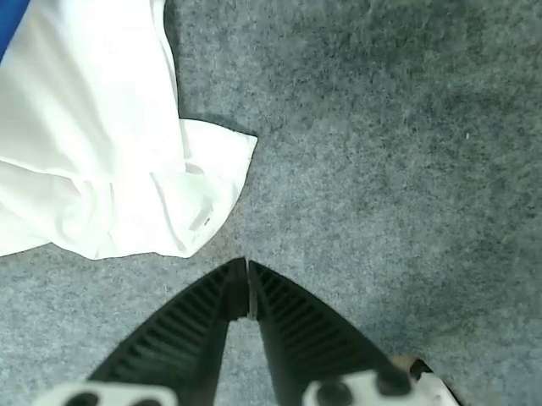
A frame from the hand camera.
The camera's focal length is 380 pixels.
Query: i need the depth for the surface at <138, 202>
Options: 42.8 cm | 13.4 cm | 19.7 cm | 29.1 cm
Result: 19.7 cm
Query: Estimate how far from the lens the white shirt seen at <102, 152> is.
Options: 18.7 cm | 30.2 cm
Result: 18.7 cm
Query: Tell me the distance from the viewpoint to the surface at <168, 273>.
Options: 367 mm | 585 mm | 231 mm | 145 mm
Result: 231 mm
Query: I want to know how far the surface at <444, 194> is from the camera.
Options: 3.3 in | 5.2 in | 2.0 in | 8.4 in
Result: 8.4 in
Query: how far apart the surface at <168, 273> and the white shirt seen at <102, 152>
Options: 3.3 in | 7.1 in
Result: 3.3 in
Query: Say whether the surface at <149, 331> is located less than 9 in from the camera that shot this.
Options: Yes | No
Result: Yes
